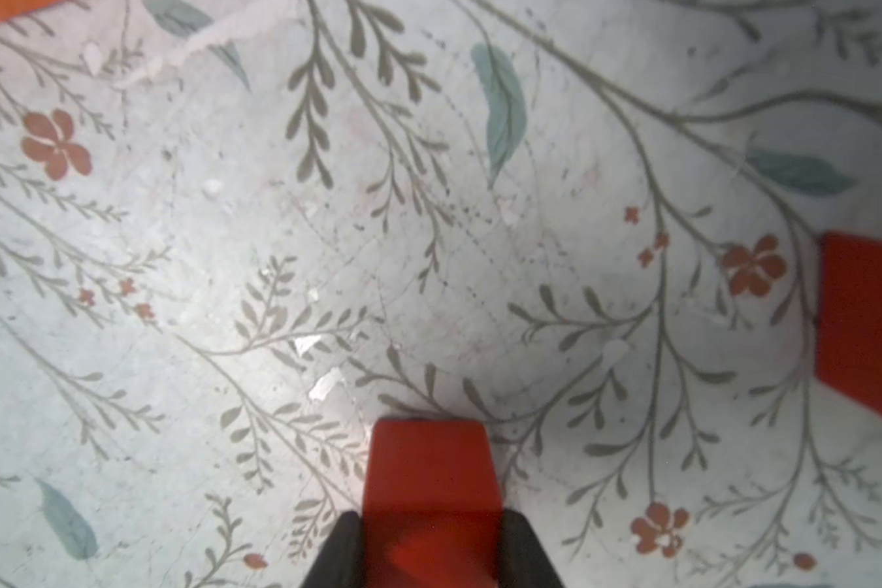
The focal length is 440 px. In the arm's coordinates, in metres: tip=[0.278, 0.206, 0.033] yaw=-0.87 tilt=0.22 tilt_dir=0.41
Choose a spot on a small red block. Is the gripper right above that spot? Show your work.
Small red block: at (430, 481)
Going straight down, the gripper lands at: (438, 539)
Offset right in the picture ≈ -0.001 m
Offset up in the picture ≈ 0.014 m
Picture right, in the arm's axes = (cos(yaw), sin(yaw)) = (cos(-0.87), sin(-0.87)) = (0.645, -0.764)
Picture up, in the arm's axes = (-sin(yaw), cos(yaw)) = (0.764, 0.645)
Move = offset right × picture right + offset up × picture up = -0.001 × (0.645, -0.764) + 0.014 × (0.764, 0.645) = (0.010, 0.010) m
New position = tip + move = (0.278, 0.206) + (0.010, 0.010) = (0.288, 0.216) m
Length of the move = √(0.010² + 0.010²) = 0.014 m
Lined up (within 0.02 m)? 0.014 < 0.02, so yes
